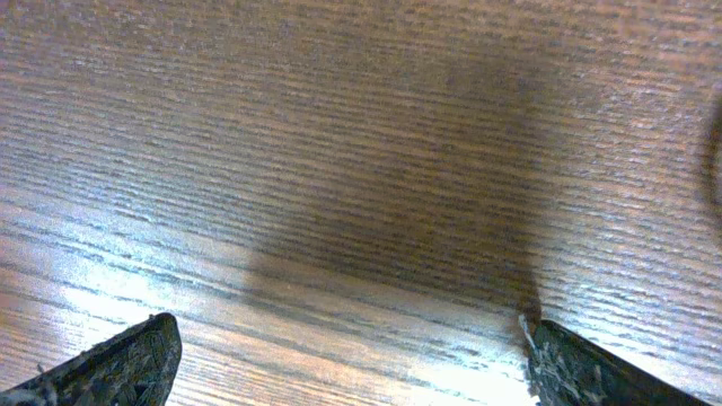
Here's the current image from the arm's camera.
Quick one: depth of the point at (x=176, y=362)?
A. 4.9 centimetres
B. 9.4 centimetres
B

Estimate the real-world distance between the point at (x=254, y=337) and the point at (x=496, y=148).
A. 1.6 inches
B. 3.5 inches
B

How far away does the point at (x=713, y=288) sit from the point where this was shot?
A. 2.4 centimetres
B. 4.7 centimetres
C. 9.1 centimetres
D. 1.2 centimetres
C

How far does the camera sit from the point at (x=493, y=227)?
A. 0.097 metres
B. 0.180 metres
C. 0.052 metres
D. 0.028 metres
A

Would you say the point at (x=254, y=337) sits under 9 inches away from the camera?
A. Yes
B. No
A

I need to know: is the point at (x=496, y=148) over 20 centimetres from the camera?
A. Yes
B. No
B

